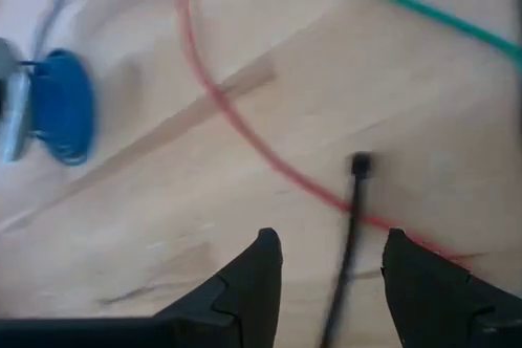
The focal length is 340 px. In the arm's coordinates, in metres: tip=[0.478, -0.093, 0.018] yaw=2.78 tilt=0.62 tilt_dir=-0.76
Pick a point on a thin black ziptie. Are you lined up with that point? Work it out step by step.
Thin black ziptie: pixel (352, 226)
Going straight down, the gripper lands at: (358, 233)
Gap right in the image ≈ -0.003 m
Gap up in the image ≈ 0.002 m
Image right, in the arm's axes = (cos(yaw), sin(yaw)) = (cos(2.78), sin(2.78)) = (-0.935, 0.354)
Image up, in the arm's axes = (-sin(yaw), cos(yaw)) = (-0.354, -0.935)
Move = gap right · image right + gap up · image up = -0.003 · (-0.935, 0.354) + 0.002 · (-0.354, -0.935) = (0.002, -0.003) m
New position = tip + move = (0.478, -0.093) + (0.002, -0.003) = (0.480, -0.096) m
Distance to move = √(0.002² + (-0.003)²) = 0.004 m
Lined up (within 0.02 m)? 0.004 < 0.02, so yes
